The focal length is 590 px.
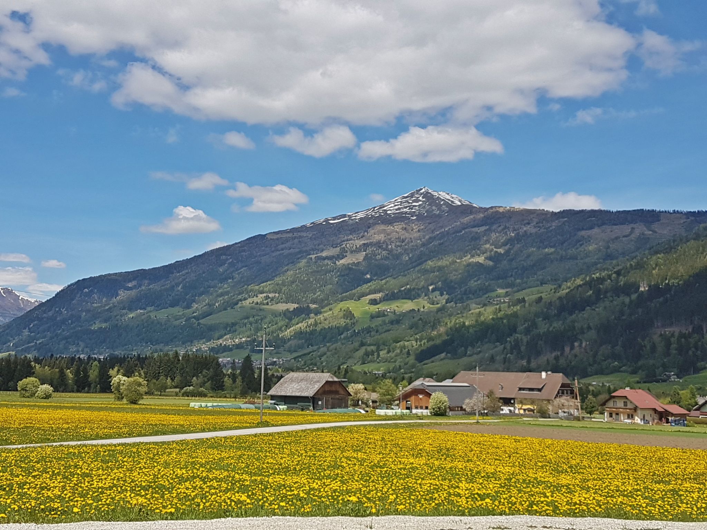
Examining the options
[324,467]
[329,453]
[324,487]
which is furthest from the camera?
[329,453]

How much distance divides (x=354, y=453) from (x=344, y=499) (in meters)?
16.3

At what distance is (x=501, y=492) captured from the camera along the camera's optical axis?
26.3 m

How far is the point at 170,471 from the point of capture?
28406 millimetres

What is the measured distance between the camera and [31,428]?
53.2m

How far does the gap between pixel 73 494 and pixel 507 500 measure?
684 inches

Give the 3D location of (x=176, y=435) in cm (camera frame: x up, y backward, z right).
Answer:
(-1522, -5231, -1581)

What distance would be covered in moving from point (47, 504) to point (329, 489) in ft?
35.3

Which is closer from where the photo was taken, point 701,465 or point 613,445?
point 701,465

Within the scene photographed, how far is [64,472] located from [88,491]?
5412 millimetres

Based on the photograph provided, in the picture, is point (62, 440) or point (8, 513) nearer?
point (8, 513)

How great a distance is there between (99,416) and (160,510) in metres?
57.5

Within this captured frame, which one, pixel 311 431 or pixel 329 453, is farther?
pixel 311 431

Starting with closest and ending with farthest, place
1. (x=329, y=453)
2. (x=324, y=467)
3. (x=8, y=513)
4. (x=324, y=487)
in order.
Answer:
1. (x=8, y=513)
2. (x=324, y=487)
3. (x=324, y=467)
4. (x=329, y=453)

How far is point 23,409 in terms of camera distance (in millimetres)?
77438

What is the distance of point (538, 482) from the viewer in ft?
97.3

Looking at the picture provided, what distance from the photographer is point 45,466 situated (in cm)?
2931

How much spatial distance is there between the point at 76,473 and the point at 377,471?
48.5 ft

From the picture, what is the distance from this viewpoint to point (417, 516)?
21.2 m

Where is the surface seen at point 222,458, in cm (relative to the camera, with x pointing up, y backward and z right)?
(-1146, -3475, -780)

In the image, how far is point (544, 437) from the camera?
6366cm

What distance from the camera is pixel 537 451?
150 feet

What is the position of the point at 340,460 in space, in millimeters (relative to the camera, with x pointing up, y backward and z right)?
(-11764, -35281, -801)
